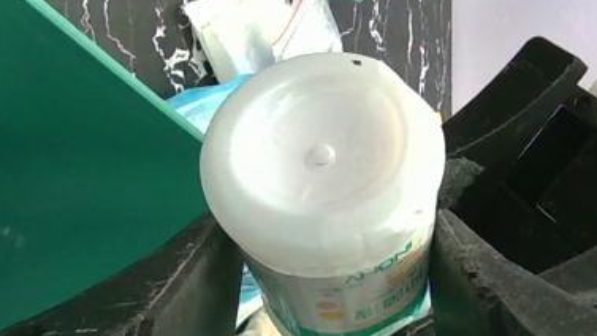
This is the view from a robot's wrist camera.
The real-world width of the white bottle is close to 4.0 cm.
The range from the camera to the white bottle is 10.9 cm.
